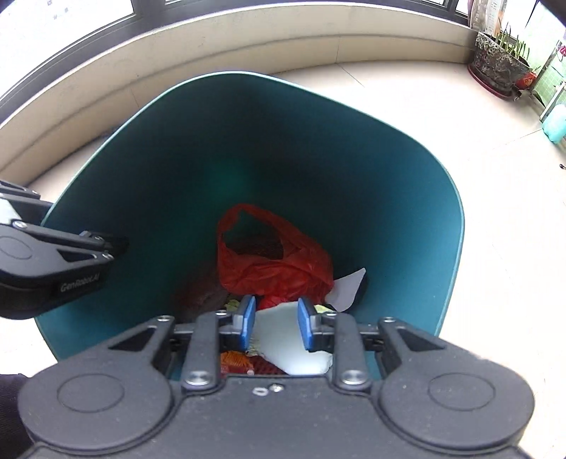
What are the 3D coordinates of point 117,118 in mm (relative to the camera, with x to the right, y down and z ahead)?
(-417, -327, 548)

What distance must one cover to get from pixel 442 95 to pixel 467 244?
0.538 metres

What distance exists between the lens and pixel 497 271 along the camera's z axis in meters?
0.414

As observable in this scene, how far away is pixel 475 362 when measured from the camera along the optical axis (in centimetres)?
5.3

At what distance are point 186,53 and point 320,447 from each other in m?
0.705

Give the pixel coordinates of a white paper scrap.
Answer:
[348, 286]

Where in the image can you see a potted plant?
[499,63]

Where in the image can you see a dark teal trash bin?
[246, 77]

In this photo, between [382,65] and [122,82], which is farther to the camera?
[382,65]

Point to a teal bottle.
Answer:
(555, 123)

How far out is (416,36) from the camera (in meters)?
0.634

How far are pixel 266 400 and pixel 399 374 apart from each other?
3.4cm

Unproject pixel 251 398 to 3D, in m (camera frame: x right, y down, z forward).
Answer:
(-0.005, 0.035, 0.051)

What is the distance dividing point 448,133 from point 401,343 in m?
0.729

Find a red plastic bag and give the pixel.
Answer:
(272, 268)

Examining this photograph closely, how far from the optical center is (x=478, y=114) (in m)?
0.607

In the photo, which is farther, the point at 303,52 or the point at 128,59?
the point at 303,52

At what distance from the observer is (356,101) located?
595mm

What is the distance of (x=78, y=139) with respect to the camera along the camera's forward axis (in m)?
0.532

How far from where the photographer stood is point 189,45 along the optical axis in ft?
1.550

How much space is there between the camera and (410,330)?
8.1 cm

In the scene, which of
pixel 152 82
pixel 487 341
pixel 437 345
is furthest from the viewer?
pixel 152 82
